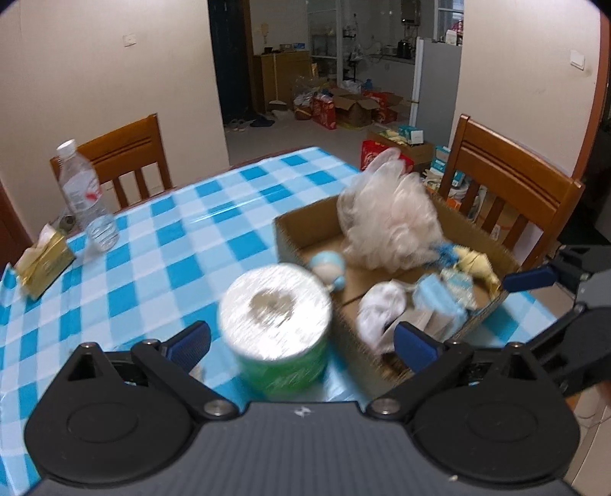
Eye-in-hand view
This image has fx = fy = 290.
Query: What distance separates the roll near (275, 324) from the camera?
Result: ~9.1 inches.
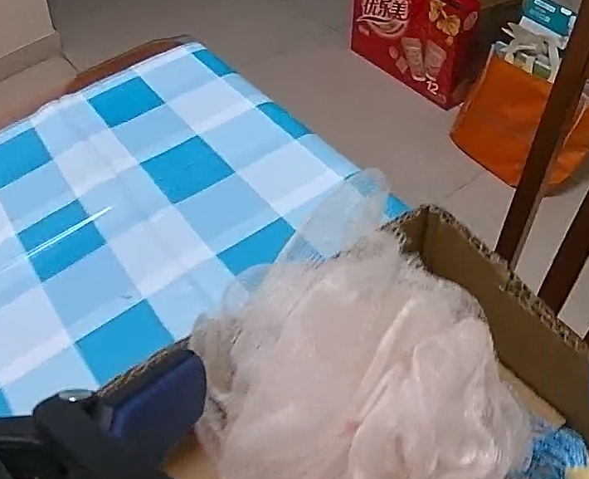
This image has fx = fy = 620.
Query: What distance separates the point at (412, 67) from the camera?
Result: ~68.0 inches.
